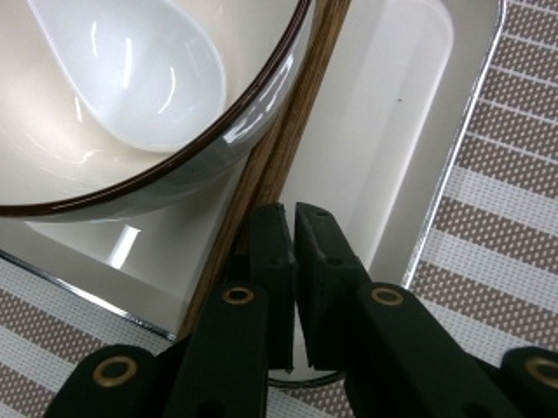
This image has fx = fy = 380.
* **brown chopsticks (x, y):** (278, 166)
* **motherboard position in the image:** Not in the image.
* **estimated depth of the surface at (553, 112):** 13.1 cm.
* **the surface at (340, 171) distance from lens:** 13.2 cm.
